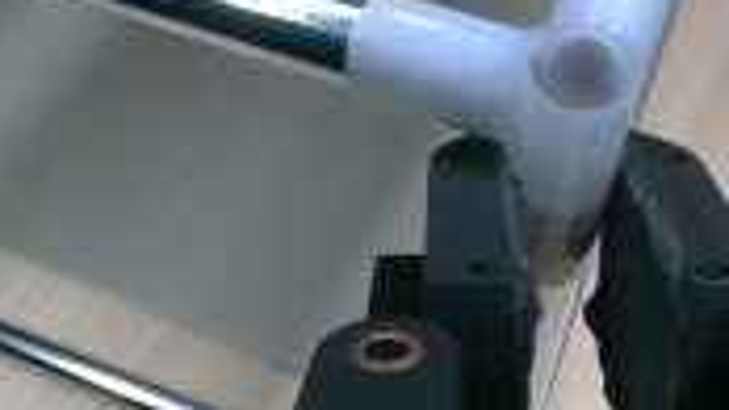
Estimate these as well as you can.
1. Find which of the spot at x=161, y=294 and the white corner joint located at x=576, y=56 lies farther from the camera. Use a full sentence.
From the camera's viewpoint, the farther of the spot at x=161, y=294 and the white corner joint located at x=576, y=56 is the spot at x=161, y=294.
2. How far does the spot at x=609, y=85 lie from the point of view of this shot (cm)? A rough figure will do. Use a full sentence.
The distance from the camera to the spot at x=609, y=85 is 9 centimetres.
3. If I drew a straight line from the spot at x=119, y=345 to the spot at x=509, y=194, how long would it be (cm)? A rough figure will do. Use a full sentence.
Between the spot at x=119, y=345 and the spot at x=509, y=194, the distance is 23 centimetres.
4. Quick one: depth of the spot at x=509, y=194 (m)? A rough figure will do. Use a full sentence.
In this image, the depth of the spot at x=509, y=194 is roughly 0.09 metres.
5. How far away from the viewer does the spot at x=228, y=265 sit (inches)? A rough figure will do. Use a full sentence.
From the lens, the spot at x=228, y=265 is about 12 inches away.
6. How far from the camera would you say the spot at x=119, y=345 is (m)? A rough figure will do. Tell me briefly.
The spot at x=119, y=345 is at a depth of 0.30 metres.
